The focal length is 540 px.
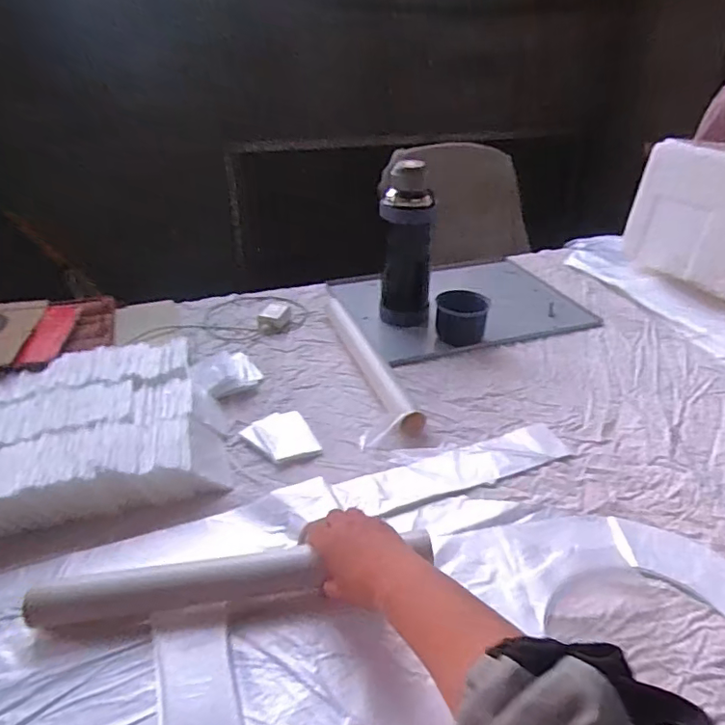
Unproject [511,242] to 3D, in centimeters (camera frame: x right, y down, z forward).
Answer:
(45.5, -36.6, 165.0)

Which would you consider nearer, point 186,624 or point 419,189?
point 186,624

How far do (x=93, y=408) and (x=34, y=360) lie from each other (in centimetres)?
15.8

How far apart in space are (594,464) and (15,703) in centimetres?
62.3

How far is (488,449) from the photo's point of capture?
2.252 feet

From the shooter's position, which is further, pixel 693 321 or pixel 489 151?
pixel 489 151

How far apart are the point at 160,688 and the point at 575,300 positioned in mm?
915

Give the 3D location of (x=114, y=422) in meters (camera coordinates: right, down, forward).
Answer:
(-0.293, 0.072, 0.648)

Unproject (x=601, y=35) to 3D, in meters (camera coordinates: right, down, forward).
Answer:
(1.004, -1.375, 2.274)

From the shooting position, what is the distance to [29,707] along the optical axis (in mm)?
428

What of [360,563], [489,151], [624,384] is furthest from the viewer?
[489,151]

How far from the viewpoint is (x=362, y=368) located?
32.61 inches

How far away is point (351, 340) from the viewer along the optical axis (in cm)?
88.1

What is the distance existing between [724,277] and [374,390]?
66.6 centimetres

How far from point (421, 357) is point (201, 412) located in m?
0.346

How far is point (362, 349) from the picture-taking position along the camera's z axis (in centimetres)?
84.6

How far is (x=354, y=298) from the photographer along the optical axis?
1052 millimetres

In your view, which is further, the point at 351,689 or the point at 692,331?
the point at 692,331

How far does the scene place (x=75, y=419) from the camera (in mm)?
647

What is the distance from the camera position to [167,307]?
40.49 inches

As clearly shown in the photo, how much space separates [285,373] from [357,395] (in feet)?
0.413

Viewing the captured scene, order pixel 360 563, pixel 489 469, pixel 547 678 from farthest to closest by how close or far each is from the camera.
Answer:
pixel 489 469, pixel 360 563, pixel 547 678

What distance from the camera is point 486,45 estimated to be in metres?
2.305
